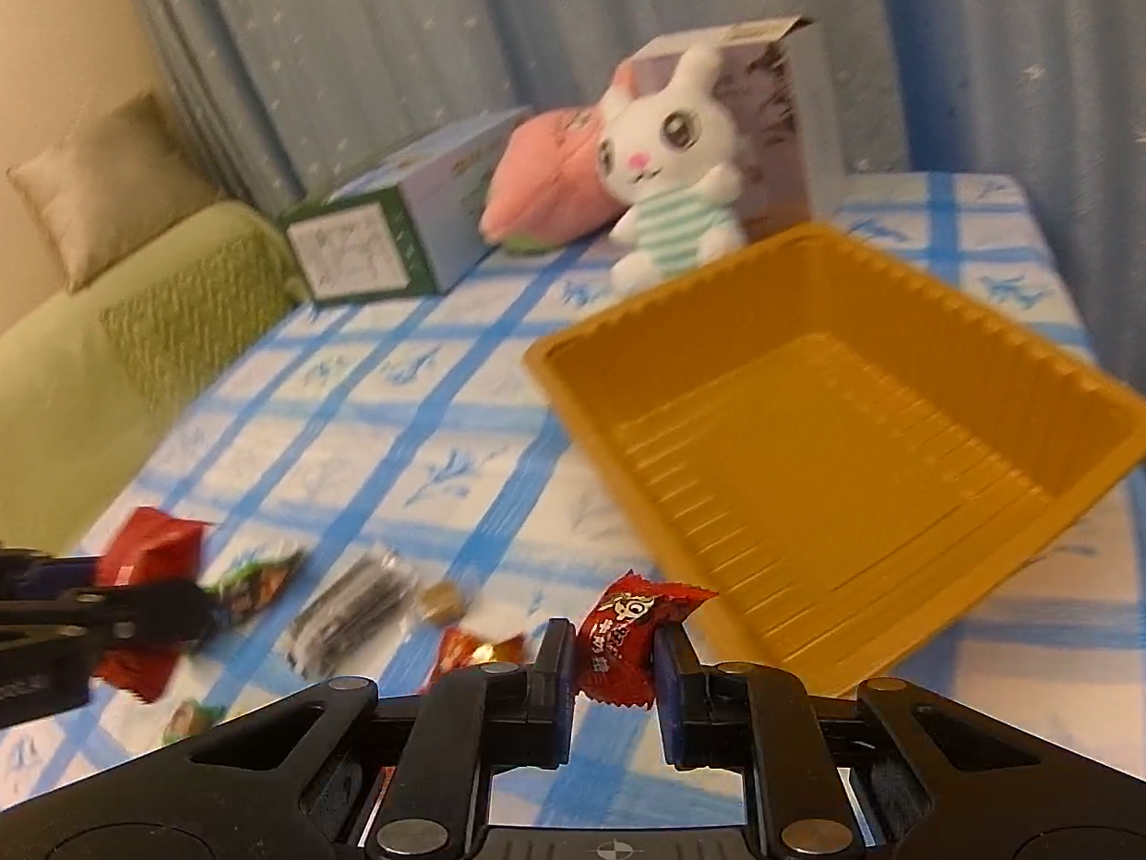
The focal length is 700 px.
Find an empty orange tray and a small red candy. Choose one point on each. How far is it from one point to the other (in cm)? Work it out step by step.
Empty orange tray: at (1105, 398), depth ~ 24.7 cm
Small red candy: at (627, 639), depth ~ 13.4 cm
Offset across the image ~ 22.4 cm
Depth offset = 24.7 - 13.4 = 11.3 cm
Distance = sqrt(offset across the image**2 + depth offset**2) = sqrt(22.4**2 + 11.3**2) = 25.1 cm
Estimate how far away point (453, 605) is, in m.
0.35
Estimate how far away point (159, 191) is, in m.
1.28
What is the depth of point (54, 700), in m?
0.12
